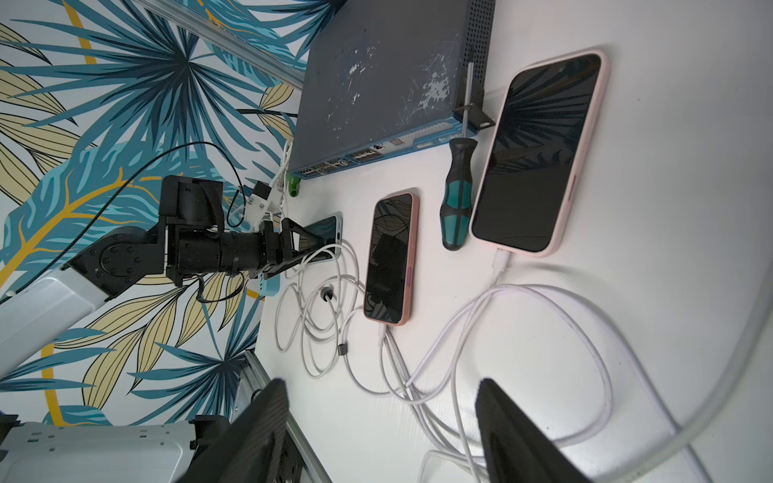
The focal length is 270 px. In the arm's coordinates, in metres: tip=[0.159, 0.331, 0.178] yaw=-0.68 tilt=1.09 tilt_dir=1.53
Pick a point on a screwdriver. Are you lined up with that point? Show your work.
Screwdriver: pixel (457, 203)
Where the gripper would land if it went straight down: (553, 365)
Error right in the image ~ -0.048 m
Error up in the image ~ 0.128 m
Image right, in the arm's axes = (cos(yaw), sin(yaw)) = (cos(-0.68), sin(-0.68)) = (0.778, -0.629)
Image up, in the arm's axes = (-sin(yaw), cos(yaw)) = (0.629, 0.778)
Move = error right * image right + error up * image up = -0.048 * (0.778, -0.629) + 0.128 * (0.629, 0.778) = (0.043, 0.130) m
New position = tip + move = (0.159, 0.331) + (0.043, 0.130) = (0.202, 0.461) m
Length of the move = sqrt(0.043**2 + 0.130**2) = 0.137 m
Lined up (within 0.02 m)? 0.137 >= 0.02, so no
